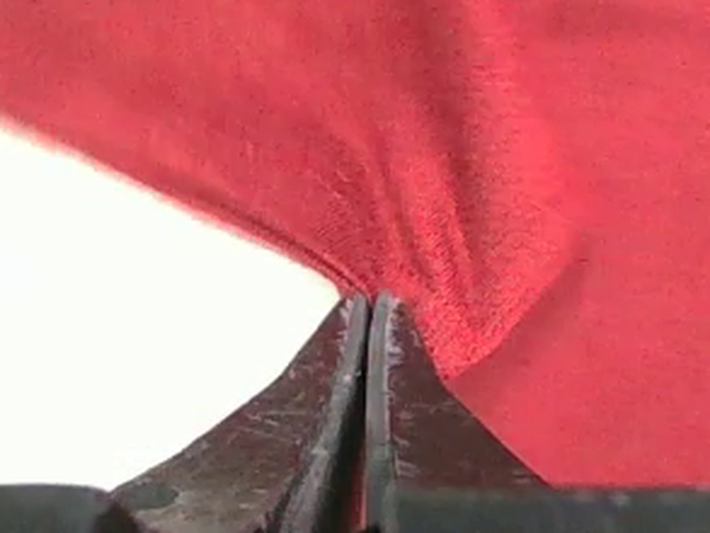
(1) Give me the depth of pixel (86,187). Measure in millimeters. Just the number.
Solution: 202
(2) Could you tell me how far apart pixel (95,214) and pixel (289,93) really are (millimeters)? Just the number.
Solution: 49
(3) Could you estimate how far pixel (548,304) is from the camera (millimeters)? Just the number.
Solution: 200
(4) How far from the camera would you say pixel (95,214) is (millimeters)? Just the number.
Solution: 203
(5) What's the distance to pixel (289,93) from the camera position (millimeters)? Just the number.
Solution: 194
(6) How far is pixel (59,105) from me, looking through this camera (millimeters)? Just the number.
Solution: 198
